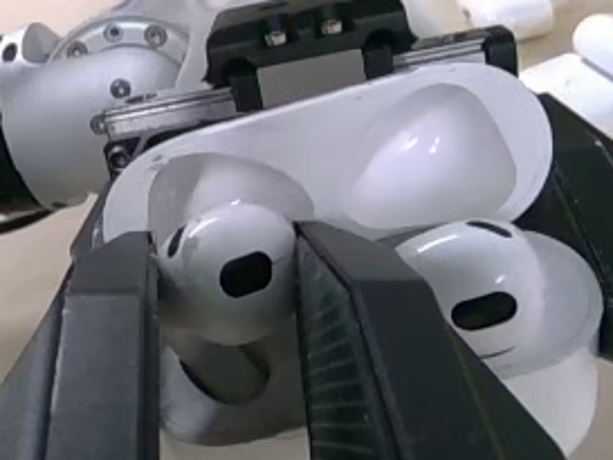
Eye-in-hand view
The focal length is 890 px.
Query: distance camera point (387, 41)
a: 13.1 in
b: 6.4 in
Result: b
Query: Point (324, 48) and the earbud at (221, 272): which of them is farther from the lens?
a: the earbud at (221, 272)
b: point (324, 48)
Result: b
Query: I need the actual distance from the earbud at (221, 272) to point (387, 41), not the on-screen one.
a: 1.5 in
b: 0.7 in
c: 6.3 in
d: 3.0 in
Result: d
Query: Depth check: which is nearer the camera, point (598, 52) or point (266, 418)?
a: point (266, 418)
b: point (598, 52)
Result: a
